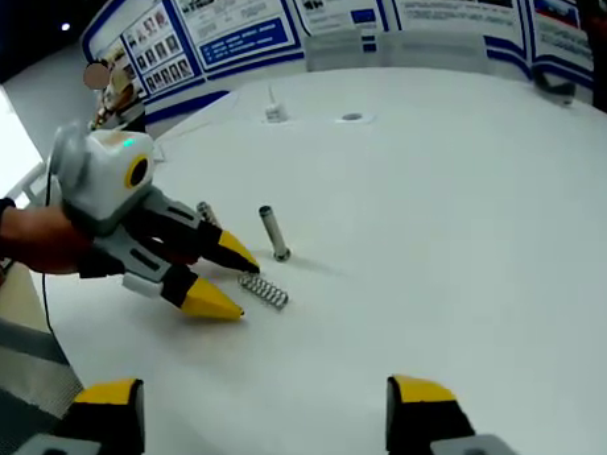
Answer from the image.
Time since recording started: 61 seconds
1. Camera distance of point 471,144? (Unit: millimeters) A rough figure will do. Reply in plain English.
Roughly 361 millimetres.
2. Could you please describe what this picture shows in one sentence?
A hand-held gripper with yellow-tipped fingers reaches toward a small metal spring on a white table, with a metal pin standing nearby and information boards on the wall behind.
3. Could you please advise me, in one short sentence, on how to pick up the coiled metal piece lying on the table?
Please grip it gently across its sides so the coils do not bend or spring away.
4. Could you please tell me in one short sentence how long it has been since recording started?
It has been 61 seconds since recording started.
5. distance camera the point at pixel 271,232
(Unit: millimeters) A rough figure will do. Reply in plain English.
It's 246 millimetres away.
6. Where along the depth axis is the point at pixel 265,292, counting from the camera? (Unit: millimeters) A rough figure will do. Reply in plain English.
Estimated at 233 millimetres.
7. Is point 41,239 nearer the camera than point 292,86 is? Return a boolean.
True
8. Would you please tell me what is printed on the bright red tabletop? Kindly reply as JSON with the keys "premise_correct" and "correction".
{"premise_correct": false, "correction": "The tabletop is white rather than red, and no printing is plainly visible on it."}
